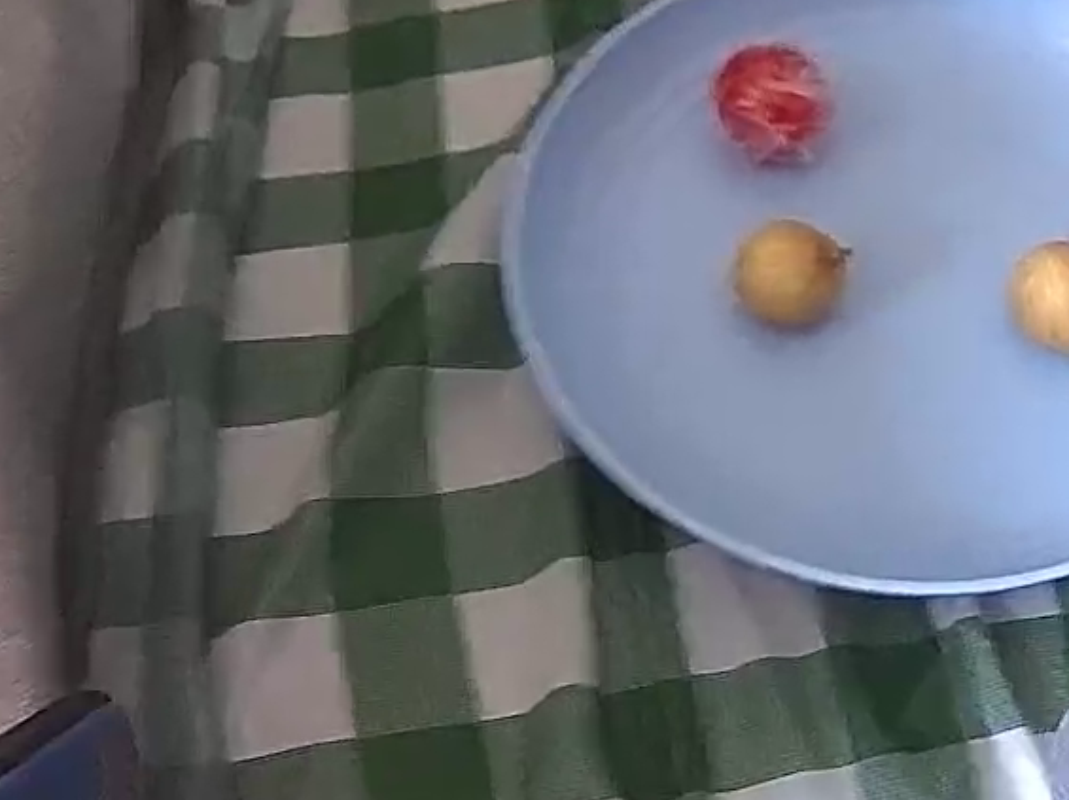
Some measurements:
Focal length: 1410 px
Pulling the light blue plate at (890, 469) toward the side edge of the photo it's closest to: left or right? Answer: right
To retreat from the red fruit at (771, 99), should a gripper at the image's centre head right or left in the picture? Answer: left
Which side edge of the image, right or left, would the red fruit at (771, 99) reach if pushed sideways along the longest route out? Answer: left
